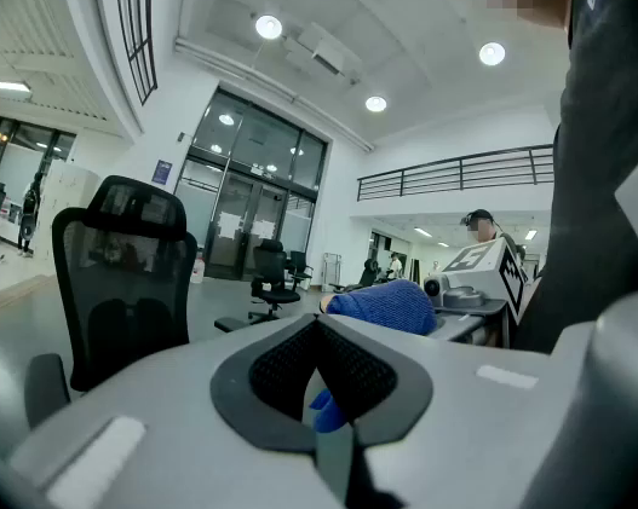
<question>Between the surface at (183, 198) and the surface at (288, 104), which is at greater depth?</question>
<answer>the surface at (288, 104)</answer>
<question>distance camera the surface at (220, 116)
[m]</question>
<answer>3.23 m</answer>
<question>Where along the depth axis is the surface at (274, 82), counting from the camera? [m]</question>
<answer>3.03 m</answer>
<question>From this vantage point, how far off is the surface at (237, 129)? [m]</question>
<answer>3.54 m</answer>
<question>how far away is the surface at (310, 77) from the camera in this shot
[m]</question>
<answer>3.31 m</answer>
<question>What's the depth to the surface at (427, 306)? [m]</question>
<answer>0.14 m</answer>
